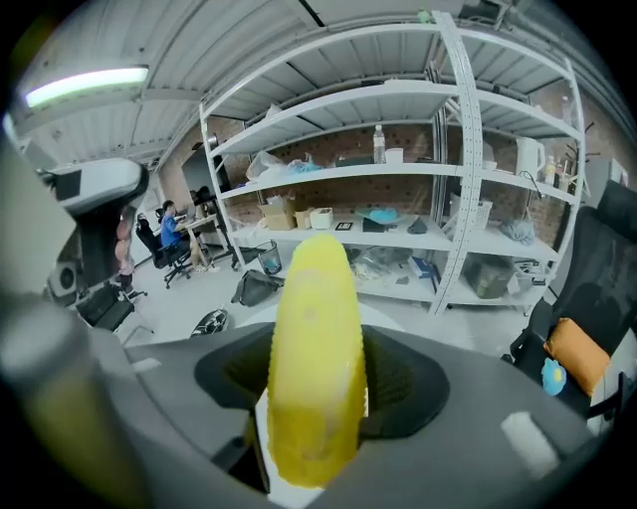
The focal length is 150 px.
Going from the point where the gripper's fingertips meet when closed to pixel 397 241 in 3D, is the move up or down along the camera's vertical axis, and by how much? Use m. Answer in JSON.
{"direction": "up", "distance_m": 0.113}

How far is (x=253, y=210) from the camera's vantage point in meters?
2.023

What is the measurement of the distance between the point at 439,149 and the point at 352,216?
903 millimetres

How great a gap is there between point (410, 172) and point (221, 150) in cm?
142.2

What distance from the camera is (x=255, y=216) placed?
2.064 m

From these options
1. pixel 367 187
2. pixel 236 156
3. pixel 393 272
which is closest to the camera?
pixel 393 272

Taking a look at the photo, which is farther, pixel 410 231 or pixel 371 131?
pixel 371 131

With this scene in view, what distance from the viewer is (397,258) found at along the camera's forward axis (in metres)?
1.248

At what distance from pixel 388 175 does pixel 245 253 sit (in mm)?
2178

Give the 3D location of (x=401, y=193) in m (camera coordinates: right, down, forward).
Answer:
(0.725, -0.518, 1.194)

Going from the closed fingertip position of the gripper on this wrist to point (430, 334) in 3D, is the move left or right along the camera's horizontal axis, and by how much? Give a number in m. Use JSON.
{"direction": "right", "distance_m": 0.750}

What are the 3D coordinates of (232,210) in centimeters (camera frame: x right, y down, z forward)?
(-145.5, -68.1, 223.2)

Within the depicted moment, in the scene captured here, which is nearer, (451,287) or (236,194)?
(451,287)

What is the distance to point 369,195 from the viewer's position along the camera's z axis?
4.348 feet

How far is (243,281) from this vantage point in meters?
1.447

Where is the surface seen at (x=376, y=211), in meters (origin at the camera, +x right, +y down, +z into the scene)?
(0.365, -0.259, 0.918)

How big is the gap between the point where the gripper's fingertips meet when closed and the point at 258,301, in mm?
1436

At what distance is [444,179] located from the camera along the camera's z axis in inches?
36.01

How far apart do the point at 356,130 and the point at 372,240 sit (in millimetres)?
1010

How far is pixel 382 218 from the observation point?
0.866 metres

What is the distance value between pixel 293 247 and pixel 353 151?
4.080 ft

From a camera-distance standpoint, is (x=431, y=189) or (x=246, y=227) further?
(x=246, y=227)

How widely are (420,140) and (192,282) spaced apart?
10.169 feet

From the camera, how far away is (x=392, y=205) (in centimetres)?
127.5

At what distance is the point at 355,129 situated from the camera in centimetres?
108.4

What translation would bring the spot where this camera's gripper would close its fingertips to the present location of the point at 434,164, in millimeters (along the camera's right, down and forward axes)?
(558, -472, 453)

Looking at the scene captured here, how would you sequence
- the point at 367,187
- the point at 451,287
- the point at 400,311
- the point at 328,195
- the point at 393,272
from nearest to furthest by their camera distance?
1. the point at 451,287
2. the point at 400,311
3. the point at 393,272
4. the point at 367,187
5. the point at 328,195
